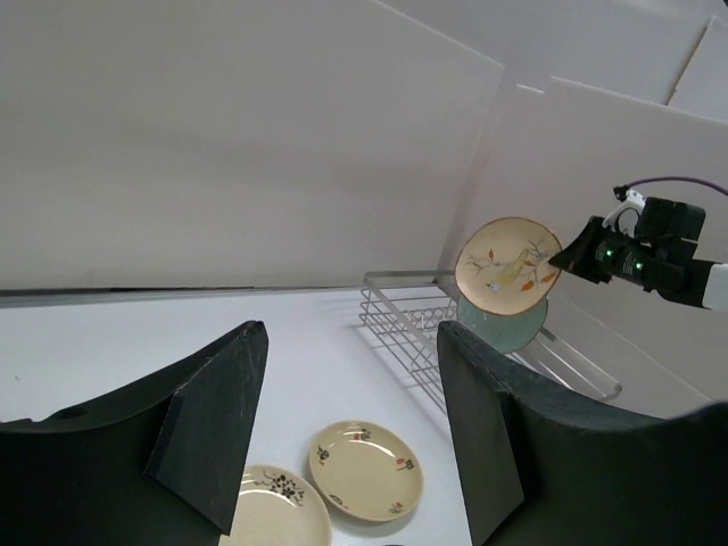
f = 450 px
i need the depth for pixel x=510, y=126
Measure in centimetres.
101.6

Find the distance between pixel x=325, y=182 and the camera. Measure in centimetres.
87.8

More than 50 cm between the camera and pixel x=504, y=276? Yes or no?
yes

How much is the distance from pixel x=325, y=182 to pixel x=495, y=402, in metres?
0.830

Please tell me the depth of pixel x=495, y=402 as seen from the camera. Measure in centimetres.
8.4

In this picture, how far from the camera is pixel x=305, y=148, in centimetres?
81.9

